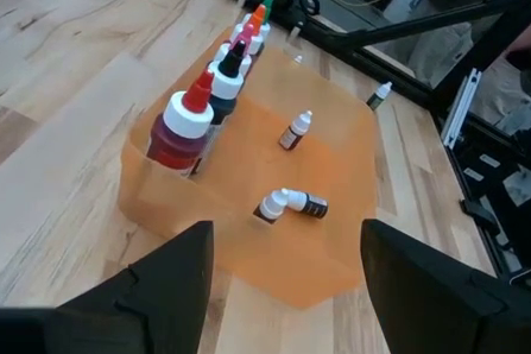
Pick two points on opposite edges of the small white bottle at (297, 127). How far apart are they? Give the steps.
True span: about 4.9 cm
Edges: (283, 148), (310, 111)
Span in pixels = sqrt((310 - 283)^2 + (148 - 111)^2) = 46 px
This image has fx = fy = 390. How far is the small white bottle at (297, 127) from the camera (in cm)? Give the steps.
Distance = focal length * true span / span in pixels = 390 * 4.9 / 46 = 41.5 cm
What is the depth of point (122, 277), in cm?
7.1
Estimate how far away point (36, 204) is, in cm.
24.7
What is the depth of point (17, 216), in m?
0.235
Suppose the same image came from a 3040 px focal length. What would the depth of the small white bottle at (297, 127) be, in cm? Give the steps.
Distance = focal length * true span / span in pixels = 3040 * 4.9 / 46 = 323.8 cm
